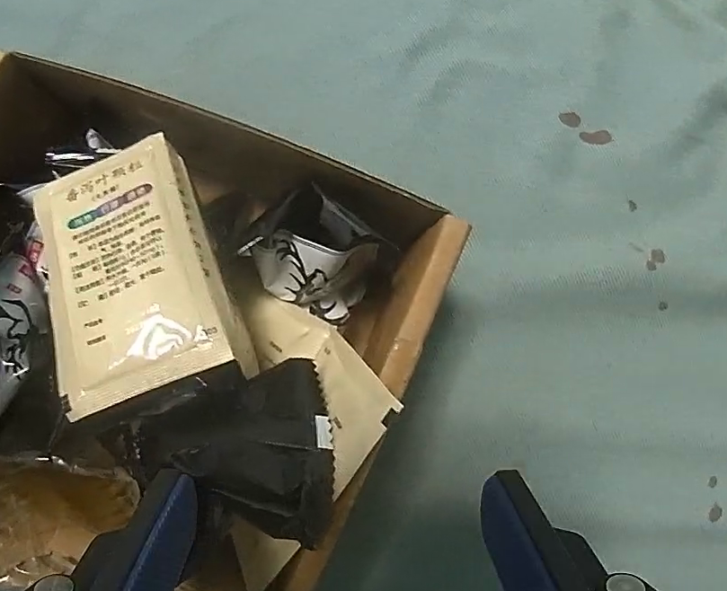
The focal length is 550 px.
(1) Judging from the image, how far is the black packet at pixel (x=249, y=448) from pixel (x=668, y=233)? Report lengths in centimetres. Leave out the unit.
Solution: 17.7
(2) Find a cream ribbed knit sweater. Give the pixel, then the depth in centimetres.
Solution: Not found
